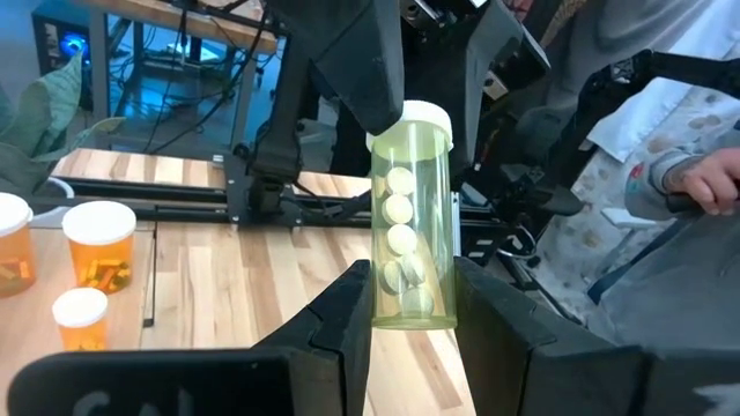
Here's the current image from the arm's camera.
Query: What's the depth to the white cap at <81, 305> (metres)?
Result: 0.231 metres
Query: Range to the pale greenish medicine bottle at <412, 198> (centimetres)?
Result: 10.1 centimetres
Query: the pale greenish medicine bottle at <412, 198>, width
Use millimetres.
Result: 22 millimetres
